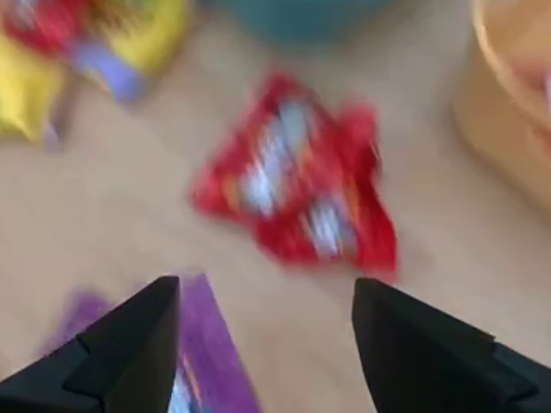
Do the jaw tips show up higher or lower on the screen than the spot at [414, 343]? Higher.
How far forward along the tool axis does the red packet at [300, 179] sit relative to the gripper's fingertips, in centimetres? 11.9 centimetres.
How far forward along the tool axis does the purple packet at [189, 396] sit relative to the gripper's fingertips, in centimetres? 8.3 centimetres.
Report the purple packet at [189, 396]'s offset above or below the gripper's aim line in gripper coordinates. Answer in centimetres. 10.2 centimetres down.
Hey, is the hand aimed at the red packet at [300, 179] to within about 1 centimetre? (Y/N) N.
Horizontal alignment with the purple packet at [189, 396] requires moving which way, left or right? Left.
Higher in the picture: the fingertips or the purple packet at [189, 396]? The fingertips.
